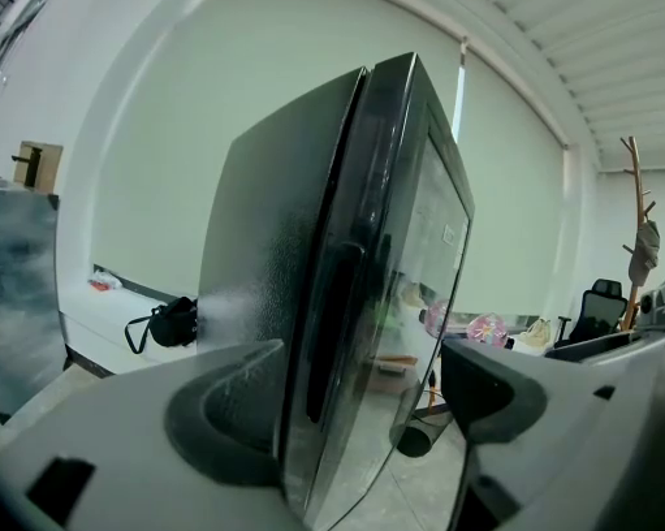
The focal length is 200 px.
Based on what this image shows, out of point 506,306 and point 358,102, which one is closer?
point 358,102

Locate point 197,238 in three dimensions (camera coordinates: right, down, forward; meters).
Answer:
(-0.588, -0.102, 0.782)

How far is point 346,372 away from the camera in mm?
121

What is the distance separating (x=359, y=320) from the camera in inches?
4.81

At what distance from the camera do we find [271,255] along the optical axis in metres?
0.174

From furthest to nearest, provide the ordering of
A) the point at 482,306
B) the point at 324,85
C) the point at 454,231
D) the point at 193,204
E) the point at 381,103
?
the point at 482,306 → the point at 193,204 → the point at 454,231 → the point at 324,85 → the point at 381,103

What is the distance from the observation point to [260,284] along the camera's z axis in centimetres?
18.5

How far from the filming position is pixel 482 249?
102.4 centimetres

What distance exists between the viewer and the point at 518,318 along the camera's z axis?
150.2 centimetres

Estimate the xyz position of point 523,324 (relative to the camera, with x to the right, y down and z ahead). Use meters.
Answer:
(2.009, 0.710, 1.513)

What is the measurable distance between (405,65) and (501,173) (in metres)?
1.468

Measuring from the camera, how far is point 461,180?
220 millimetres

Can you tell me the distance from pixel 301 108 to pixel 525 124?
2041mm

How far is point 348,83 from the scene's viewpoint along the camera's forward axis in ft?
0.404

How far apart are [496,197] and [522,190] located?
1.238ft

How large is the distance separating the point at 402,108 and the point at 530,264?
1.923 metres

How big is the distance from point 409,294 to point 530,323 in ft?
8.227

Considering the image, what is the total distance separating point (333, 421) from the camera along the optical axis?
0.131 meters

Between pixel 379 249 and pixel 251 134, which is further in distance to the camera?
pixel 251 134

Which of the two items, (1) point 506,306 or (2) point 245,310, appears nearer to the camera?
(2) point 245,310

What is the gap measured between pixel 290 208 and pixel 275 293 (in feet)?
0.234

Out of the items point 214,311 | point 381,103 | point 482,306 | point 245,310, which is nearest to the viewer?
point 381,103

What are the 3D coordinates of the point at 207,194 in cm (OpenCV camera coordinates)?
(-53.8, -28.5, 74.8)
